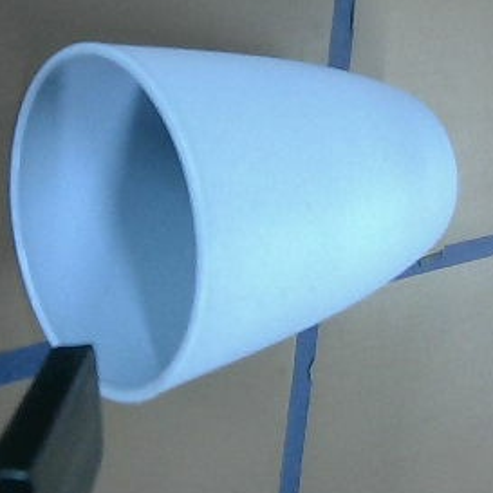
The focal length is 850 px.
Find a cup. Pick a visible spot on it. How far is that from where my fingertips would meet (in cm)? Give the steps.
Where the fingertips would meet: pixel (350, 361), depth ≈ 15.9 cm
Cup: pixel (208, 199), depth ≈ 16.7 cm
Forward = object depth - fingertip depth = 16.7 - 15.9 = 0.8 cm
Right of the fingertips ≈ -2.7 cm
Down from the fingertips ≈ -3.0 cm
Distance = sqrt(forward^2 + right^2 + down^2) = sqrt(0.8^2 + (-2.7)^2 + (-3.0)^2) = 4.1 cm
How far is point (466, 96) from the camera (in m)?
0.33
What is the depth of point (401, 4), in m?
0.29
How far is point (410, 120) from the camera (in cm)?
23.5
